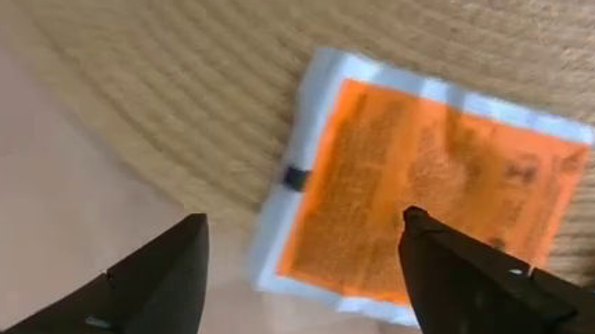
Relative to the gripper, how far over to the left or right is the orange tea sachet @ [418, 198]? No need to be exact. Probably 1 inch right.
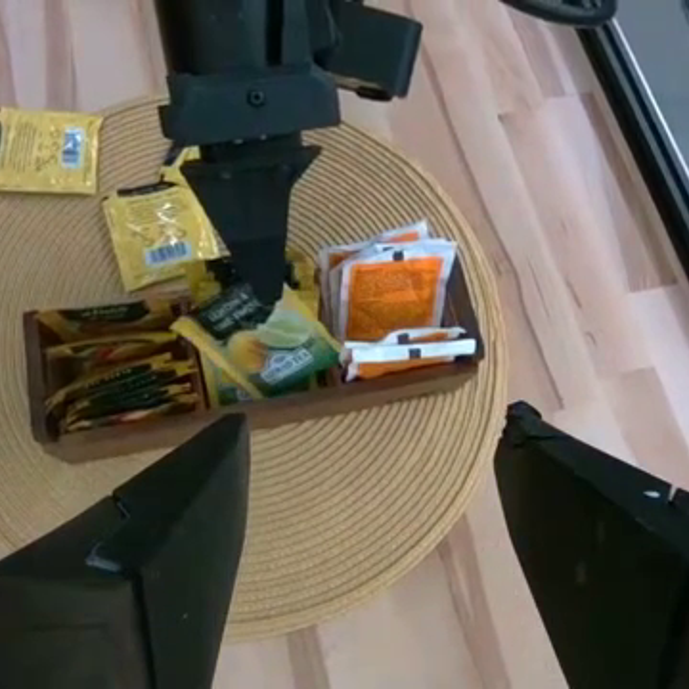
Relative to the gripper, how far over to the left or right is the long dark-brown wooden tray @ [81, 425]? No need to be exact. Probably 5 inches left.
